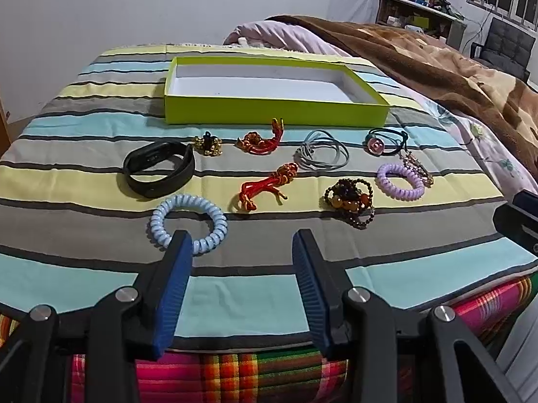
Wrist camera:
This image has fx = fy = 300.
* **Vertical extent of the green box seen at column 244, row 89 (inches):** 1.3
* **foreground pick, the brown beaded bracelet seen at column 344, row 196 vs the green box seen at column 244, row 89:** brown beaded bracelet
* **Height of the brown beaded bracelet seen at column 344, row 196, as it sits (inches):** 0.8
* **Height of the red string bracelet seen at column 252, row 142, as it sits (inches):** 0.7
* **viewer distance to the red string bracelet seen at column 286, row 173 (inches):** 10.3
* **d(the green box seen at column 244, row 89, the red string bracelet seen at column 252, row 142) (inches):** 5.4
